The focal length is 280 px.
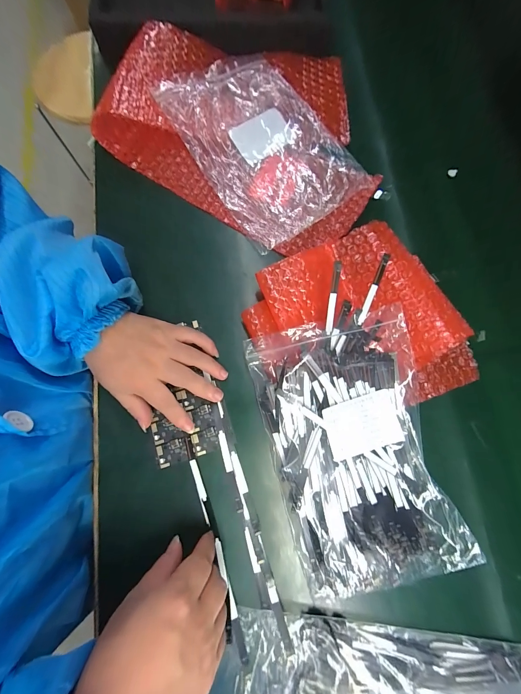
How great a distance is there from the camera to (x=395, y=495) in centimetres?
26.0

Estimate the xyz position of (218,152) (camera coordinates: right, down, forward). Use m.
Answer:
(-0.049, -0.229, 0.336)

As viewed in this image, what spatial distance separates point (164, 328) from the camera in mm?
273

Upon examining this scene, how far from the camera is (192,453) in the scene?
0.882 ft

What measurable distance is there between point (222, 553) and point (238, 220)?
0.338m

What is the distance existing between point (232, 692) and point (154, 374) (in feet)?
0.838

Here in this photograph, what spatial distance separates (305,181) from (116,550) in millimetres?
438

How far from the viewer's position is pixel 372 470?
263mm

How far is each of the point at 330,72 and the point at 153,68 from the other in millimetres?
223

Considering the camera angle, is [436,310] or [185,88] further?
[185,88]

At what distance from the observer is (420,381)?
28.4cm

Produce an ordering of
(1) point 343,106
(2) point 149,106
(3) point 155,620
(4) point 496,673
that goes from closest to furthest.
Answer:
(3) point 155,620, (4) point 496,673, (2) point 149,106, (1) point 343,106

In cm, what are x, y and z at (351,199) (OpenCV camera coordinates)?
(10.5, -16.9, 32.8)

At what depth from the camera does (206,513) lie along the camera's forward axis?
259 millimetres

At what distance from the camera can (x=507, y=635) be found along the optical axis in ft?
0.782

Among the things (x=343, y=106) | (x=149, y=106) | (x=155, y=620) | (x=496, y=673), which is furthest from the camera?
(x=343, y=106)

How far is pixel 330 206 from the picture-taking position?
1.045 ft

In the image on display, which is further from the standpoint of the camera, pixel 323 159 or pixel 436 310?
pixel 323 159

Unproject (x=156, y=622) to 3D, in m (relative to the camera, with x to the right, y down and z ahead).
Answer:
(-0.064, 0.170, 0.169)

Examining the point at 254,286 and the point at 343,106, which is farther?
the point at 343,106

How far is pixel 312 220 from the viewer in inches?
12.56

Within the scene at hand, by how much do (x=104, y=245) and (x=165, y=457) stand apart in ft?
0.666

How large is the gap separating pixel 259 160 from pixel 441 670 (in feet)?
1.702
